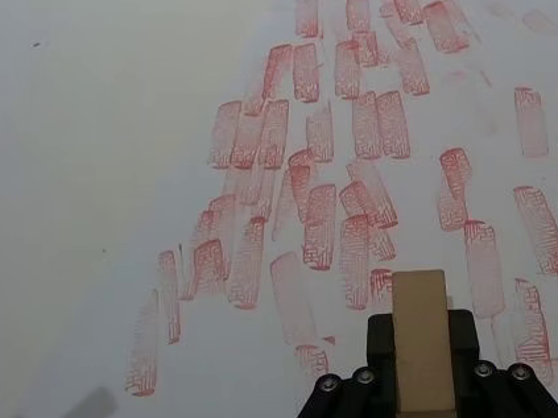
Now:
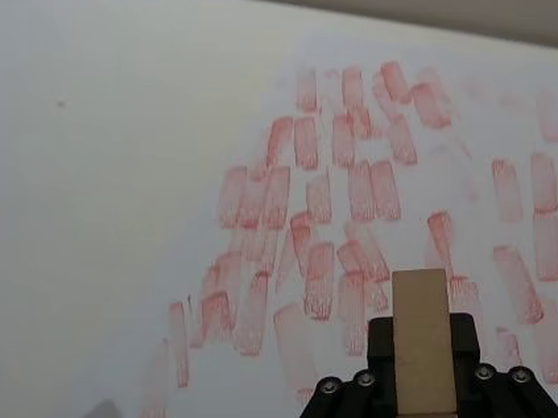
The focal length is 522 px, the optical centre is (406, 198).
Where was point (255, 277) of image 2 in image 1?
[250, 223]
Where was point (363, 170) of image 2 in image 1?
[369, 102]
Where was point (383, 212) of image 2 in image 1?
[390, 150]
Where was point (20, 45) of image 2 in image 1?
out of view
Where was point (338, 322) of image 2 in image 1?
[339, 272]
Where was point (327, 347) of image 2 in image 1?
[328, 299]
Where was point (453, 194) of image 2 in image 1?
[469, 127]
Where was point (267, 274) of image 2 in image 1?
[263, 220]
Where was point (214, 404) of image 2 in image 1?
[207, 360]
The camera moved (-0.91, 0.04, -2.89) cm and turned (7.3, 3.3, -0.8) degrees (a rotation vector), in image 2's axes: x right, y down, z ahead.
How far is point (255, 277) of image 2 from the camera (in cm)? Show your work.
Same point in image 1: (250, 223)
Lens distortion: small
Without the rotation = (250, 223) rotated by (-7.3, -3.3, 0.8) degrees = (213, 289)
Shift in x = 213 - 255 = -42 px
Pixels from centre = 213 - 406 = -193 px
Depth = (focal length * move right - pixels from centre * move ahead) / shift = (522 * (-0.91) - (-193) * (-2.89)) / (-42) = (-475.02 - 557.77) / (-42) = -1032.79 / (-42) = 24.6 cm
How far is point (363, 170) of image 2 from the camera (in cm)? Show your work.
Same point in image 1: (369, 102)
Lens distortion: small
Without the rotation = (369, 102) rotated by (-7.3, -3.3, 0.8) degrees = (340, 169)
Shift in x = 340 - 363 = -23 px
Pixels from centre = 340 - 406 = -66 px
Depth = (focal length * move right - pixels from centre * move ahead) / shift = (522 * (-0.91) - (-66) * (-2.89)) / (-23) = (-475.02 - 190.74) / (-23) = -665.76 / (-23) = 28.9 cm
